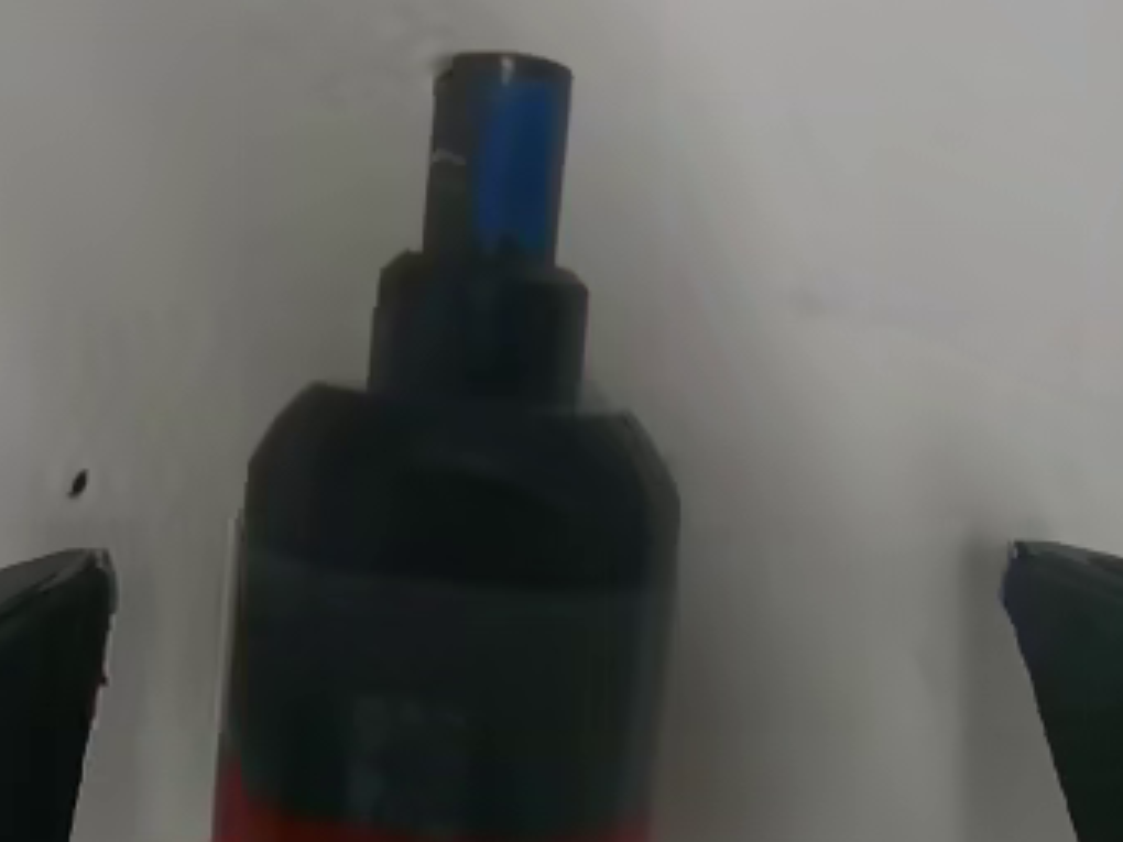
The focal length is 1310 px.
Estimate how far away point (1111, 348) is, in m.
0.11
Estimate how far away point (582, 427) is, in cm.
9.0
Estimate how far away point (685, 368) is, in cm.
11.1
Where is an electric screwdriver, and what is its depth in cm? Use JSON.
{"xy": [437, 784], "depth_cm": 8.5}
